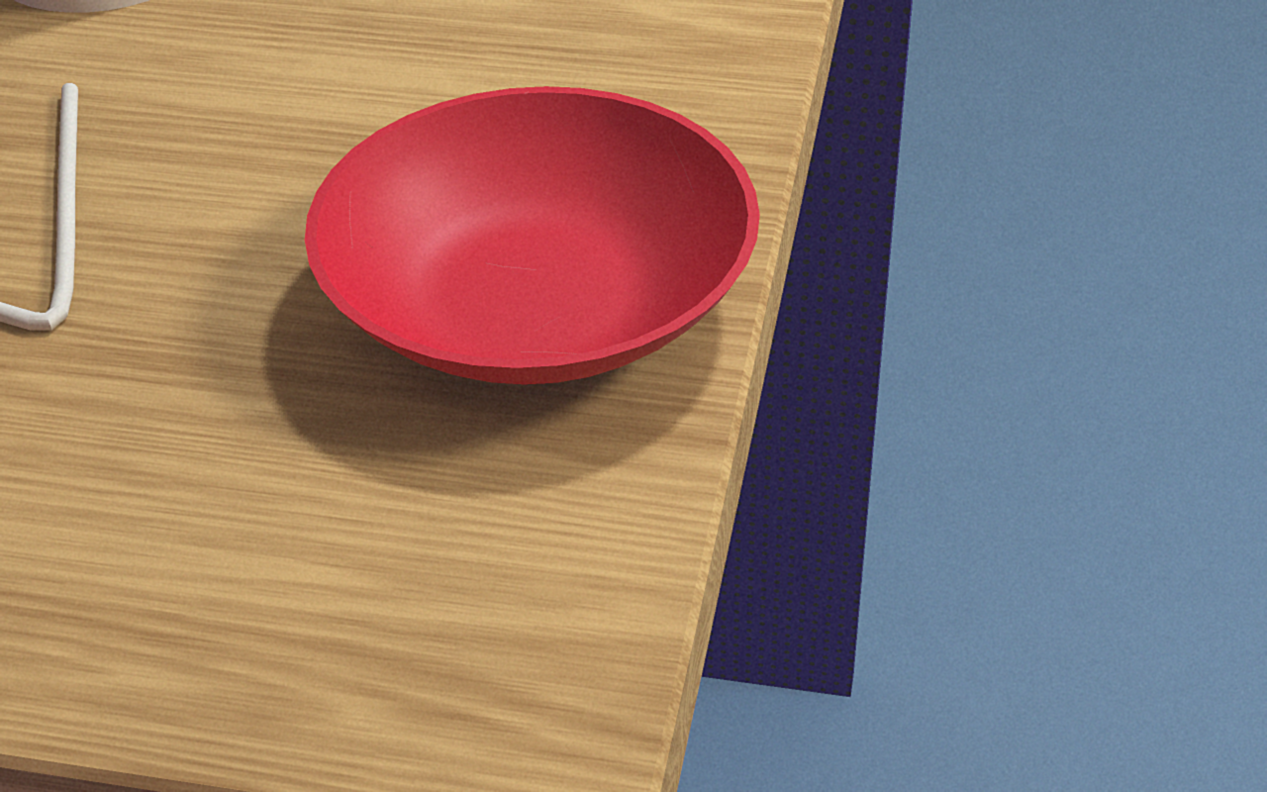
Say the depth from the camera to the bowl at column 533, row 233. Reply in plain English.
Close to 53.4 centimetres.

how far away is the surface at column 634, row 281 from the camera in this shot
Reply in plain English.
It's roughly 51.7 centimetres from the lens.

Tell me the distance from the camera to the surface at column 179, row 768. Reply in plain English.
Its depth is about 41.0 centimetres.

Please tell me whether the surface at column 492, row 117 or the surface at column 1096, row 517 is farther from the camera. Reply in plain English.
I think the surface at column 1096, row 517.

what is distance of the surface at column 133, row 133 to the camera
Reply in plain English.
58.0 centimetres.

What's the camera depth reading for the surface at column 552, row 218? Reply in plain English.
53.8 centimetres from the camera.

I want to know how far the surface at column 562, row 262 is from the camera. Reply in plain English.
About 52.4 centimetres.

